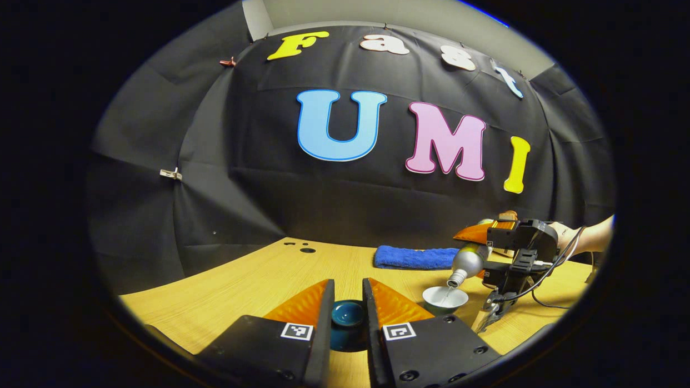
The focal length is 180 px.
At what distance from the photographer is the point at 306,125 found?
0.591m

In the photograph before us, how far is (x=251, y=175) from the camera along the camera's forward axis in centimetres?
62.5

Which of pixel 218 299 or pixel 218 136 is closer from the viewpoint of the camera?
pixel 218 299

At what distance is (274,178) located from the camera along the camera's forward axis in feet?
2.066

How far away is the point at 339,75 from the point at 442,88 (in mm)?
449

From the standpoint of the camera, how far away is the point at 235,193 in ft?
2.028

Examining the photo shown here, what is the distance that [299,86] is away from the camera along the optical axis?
1.921 feet

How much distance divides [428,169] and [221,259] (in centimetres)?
89.1

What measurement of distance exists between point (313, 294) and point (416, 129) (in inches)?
26.06

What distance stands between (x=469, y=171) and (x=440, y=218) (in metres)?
0.243

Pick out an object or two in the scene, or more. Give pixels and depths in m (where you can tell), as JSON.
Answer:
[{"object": "bottle", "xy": [465, 263]}, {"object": "folded blue towel", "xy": [415, 257], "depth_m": 0.502}, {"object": "dark teal teacup lid", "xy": [349, 316], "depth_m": 0.095}, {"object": "wooden table", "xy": [254, 283], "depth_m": 0.279}]

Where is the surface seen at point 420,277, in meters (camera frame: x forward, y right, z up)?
(0.393, 0.199, -0.247)

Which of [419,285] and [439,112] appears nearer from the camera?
[419,285]

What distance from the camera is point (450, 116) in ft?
1.869

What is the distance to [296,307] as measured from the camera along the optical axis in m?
0.086

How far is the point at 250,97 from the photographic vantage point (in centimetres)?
58.7

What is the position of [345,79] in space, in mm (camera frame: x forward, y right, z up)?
(582, 2, 528)

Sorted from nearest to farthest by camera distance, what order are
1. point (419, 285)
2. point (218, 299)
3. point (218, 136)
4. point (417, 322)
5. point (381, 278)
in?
point (417, 322) → point (218, 299) → point (419, 285) → point (381, 278) → point (218, 136)
